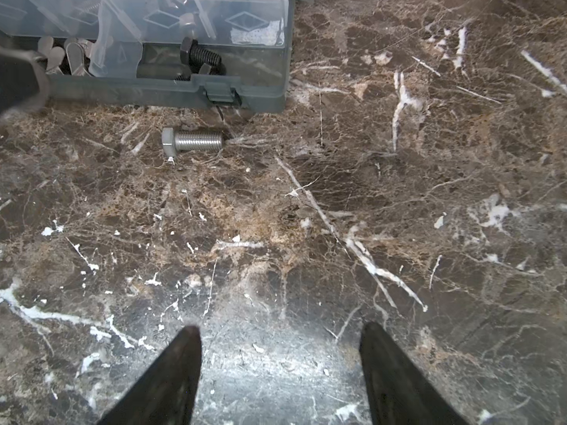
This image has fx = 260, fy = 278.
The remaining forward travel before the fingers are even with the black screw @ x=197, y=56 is 19.8 cm.
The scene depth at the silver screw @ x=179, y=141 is 22.8 cm.
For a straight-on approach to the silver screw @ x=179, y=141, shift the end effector 9.0 cm left and 2.1 cm up.
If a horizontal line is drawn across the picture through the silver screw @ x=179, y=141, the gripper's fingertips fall below it.
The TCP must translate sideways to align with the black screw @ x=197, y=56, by 7.7 cm left.
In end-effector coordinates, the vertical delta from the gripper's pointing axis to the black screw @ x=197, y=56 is 8.1 cm up.
